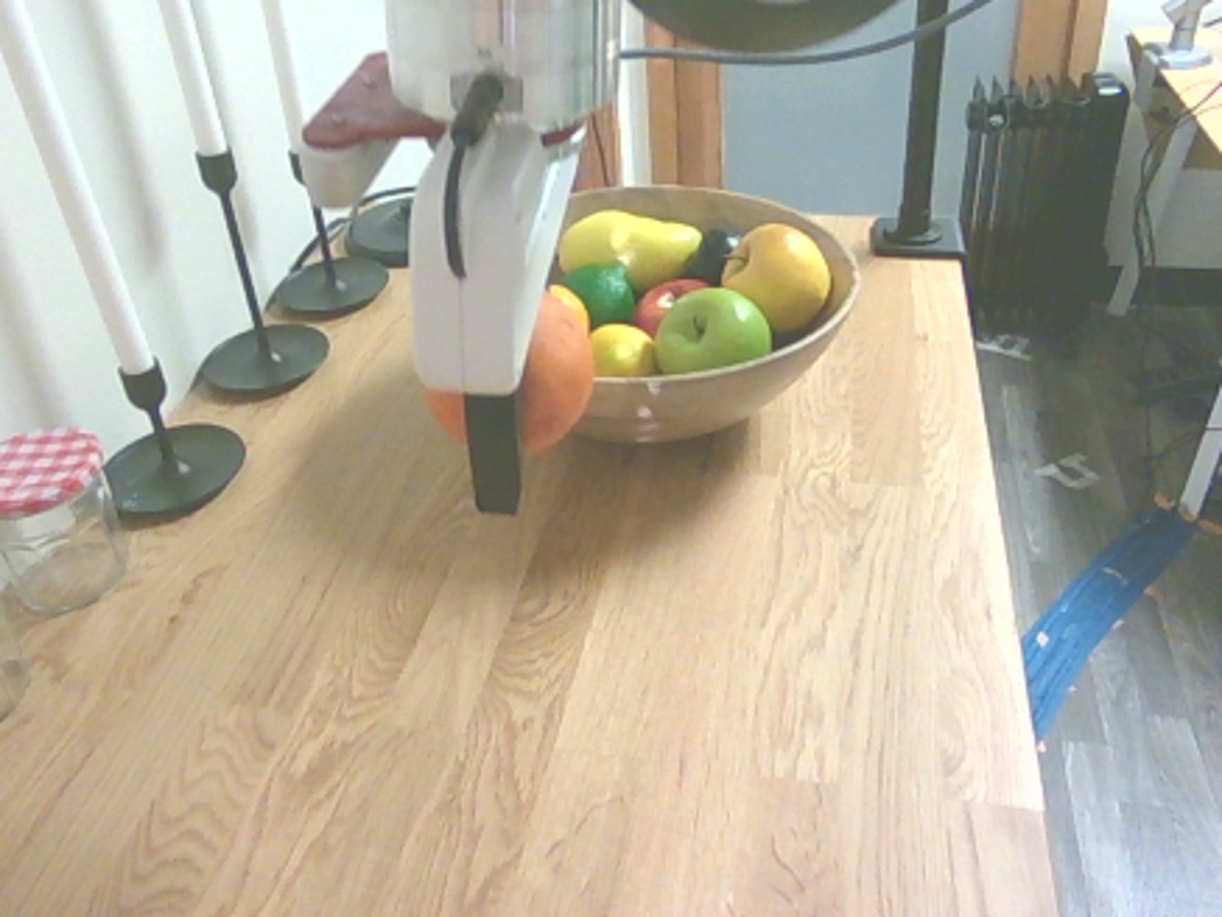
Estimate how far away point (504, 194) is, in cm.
34.9
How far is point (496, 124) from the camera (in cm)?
38.9
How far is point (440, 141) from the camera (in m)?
0.38
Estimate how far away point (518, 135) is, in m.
0.38
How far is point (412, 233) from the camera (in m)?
0.35
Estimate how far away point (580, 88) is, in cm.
39.0
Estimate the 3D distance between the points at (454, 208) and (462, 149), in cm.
1.8
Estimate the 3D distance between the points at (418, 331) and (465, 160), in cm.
6.0
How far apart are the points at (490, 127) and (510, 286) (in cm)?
5.8
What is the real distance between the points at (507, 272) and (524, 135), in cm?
5.6
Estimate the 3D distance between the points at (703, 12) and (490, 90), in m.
0.10
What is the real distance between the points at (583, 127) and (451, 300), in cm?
10.1
